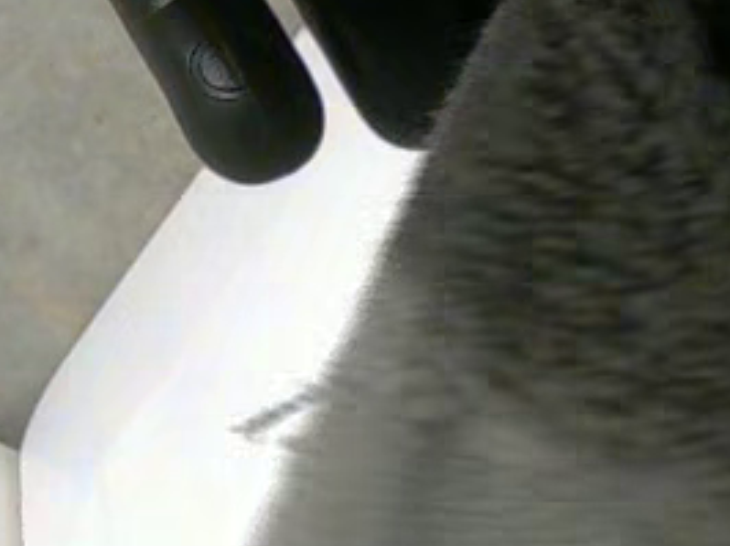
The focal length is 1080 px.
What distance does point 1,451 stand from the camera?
0.698 m

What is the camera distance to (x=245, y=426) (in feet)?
1.470

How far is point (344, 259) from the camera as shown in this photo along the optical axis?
458 millimetres

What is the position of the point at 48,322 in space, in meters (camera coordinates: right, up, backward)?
(-0.194, -0.029, -0.716)

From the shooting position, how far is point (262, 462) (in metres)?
0.427

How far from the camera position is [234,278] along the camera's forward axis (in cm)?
55.0

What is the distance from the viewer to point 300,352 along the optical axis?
446 millimetres

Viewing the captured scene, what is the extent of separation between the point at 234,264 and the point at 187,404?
0.079 metres

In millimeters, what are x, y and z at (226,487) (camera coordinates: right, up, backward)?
(-52, -82, -441)

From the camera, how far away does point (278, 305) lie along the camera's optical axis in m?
0.487

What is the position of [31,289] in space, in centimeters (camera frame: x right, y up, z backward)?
(-20.2, -0.8, -70.6)

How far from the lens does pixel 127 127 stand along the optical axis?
685 millimetres

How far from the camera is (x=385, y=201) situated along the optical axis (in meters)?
0.453
